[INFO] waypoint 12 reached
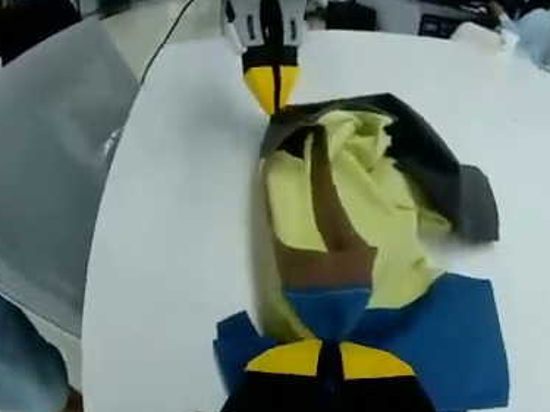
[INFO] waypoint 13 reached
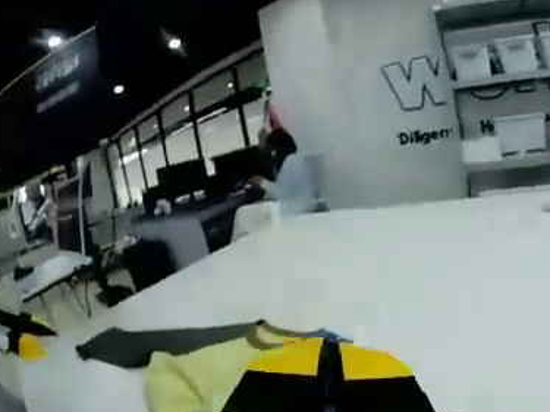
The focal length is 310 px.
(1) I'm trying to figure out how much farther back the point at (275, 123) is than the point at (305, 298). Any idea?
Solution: 226.8 centimeters
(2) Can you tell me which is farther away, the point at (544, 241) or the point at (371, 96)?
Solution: the point at (371, 96)
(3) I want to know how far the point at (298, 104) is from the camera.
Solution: 284.1 centimeters
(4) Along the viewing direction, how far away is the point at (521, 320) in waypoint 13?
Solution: 30.0 centimeters
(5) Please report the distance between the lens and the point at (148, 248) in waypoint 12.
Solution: 23.5 centimeters
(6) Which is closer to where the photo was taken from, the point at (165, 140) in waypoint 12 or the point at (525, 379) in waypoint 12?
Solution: the point at (525, 379) in waypoint 12
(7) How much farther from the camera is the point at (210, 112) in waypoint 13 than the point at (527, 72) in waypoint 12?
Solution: 388.9 centimeters
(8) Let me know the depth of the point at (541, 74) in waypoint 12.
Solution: 65.2 centimeters
